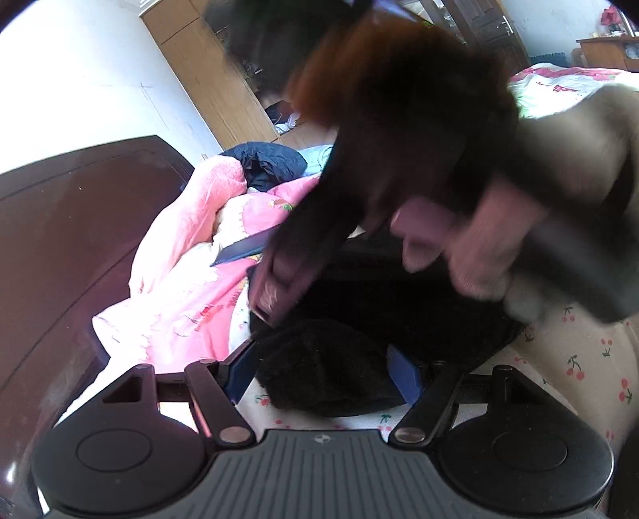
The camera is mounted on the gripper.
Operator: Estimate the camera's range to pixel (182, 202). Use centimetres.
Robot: 59.2 centimetres
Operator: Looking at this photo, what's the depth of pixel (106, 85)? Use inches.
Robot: 38.1 inches
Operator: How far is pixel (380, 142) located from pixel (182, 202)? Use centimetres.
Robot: 61.4 centimetres
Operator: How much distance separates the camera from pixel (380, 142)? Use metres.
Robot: 0.084 metres
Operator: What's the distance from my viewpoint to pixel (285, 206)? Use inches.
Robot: 29.0 inches
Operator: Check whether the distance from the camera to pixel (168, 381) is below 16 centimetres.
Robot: yes
